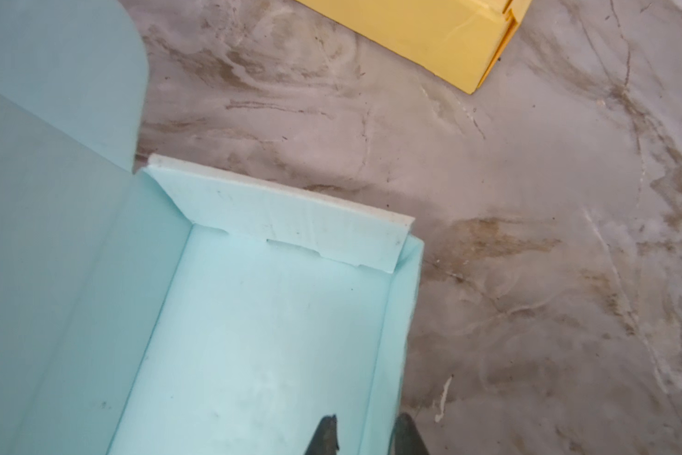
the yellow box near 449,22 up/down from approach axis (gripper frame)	11.3 cm up
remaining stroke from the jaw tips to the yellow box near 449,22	12.1 cm
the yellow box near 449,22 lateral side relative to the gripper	right
